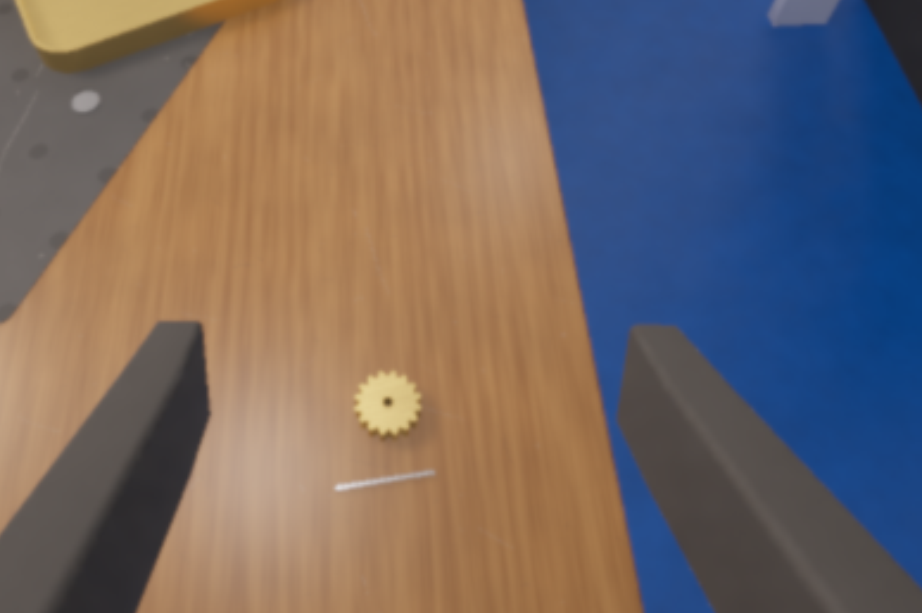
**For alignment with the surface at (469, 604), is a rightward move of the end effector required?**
yes

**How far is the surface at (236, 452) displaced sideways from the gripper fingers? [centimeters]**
left 8.2 centimeters

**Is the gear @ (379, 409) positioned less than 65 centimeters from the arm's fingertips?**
yes

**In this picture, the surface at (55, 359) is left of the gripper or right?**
left

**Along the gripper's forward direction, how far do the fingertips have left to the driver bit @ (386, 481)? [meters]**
0.221 meters

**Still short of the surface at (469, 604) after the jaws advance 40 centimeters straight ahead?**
no

